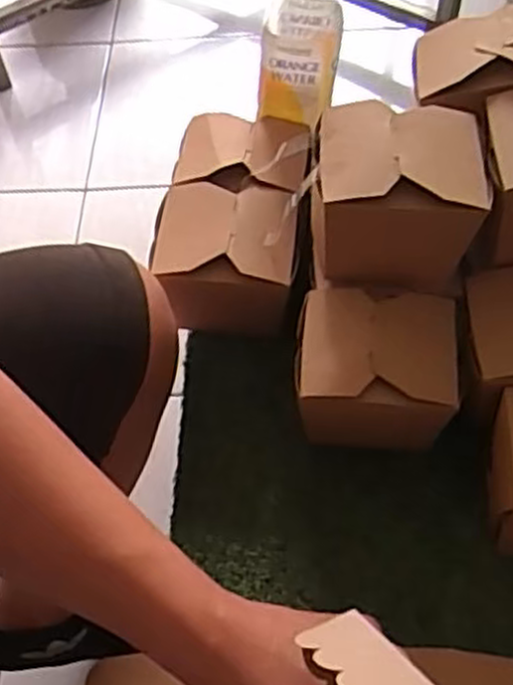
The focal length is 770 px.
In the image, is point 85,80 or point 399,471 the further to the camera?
point 85,80

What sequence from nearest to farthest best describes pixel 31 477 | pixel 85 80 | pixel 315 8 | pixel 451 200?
pixel 31 477 < pixel 451 200 < pixel 315 8 < pixel 85 80

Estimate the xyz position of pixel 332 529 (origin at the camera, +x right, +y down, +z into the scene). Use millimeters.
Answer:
(50, 123, 510)

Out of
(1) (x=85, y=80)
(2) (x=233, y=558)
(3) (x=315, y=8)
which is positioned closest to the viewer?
(2) (x=233, y=558)

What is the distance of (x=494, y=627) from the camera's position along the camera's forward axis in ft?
1.595

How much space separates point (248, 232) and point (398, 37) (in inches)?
43.90

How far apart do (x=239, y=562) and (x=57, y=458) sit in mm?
186

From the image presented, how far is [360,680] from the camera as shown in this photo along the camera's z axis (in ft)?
0.970

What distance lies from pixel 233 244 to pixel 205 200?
5.4 cm

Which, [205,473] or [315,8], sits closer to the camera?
[205,473]

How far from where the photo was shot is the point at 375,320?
505mm

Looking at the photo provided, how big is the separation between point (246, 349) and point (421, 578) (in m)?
0.211

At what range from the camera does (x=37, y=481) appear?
0.351 metres

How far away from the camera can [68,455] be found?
1.215 ft

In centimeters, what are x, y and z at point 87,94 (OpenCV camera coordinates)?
(-35.3, -51.9, 162.1)

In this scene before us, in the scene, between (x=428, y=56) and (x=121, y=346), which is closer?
(x=121, y=346)

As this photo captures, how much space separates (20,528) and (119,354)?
14.2 centimetres

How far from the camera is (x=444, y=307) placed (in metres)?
0.504

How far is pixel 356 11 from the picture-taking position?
1465mm

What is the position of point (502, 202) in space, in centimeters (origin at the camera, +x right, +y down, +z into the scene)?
(14.6, -8.3, 46.1)

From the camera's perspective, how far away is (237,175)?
565mm

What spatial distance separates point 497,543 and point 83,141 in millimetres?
1299

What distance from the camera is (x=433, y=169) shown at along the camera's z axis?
17.70 inches
